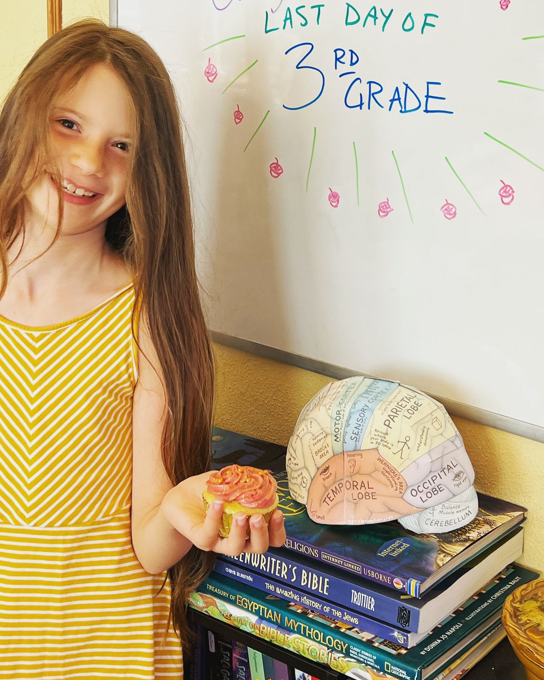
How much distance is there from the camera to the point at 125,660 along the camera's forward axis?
1.12 meters

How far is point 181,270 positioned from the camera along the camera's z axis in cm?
113

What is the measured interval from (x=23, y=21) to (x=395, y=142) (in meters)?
0.77

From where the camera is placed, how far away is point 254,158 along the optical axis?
1.25m

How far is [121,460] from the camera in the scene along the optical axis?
1.13 m

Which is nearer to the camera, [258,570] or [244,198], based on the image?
[258,570]

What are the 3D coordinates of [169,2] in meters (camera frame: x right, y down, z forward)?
(-0.15, -0.49, 1.29)

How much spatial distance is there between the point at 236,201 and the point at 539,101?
0.45 meters

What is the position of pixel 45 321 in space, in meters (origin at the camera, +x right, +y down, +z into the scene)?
(-0.28, -0.02, 1.10)

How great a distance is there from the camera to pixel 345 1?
3.65 ft

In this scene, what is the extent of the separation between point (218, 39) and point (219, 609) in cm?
75

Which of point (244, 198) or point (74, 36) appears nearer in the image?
point (74, 36)

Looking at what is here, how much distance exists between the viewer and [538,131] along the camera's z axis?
100 cm

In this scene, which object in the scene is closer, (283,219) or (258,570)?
(258,570)

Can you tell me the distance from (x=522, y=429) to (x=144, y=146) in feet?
1.82

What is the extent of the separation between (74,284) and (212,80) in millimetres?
372

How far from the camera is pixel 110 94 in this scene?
102 cm

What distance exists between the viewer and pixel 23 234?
1.11m

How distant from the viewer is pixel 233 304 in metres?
1.35

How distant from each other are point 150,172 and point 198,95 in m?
0.29

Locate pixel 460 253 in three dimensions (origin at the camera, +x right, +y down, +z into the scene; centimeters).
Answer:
(22, -10, 109)
